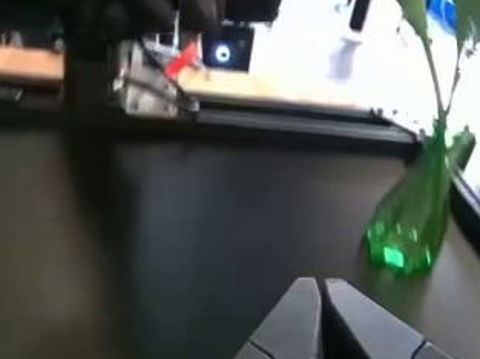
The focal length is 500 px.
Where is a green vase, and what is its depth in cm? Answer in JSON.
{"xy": [410, 221], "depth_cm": 40.5}
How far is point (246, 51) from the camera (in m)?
2.057
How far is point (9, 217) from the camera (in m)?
0.379
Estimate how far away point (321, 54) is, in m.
3.281
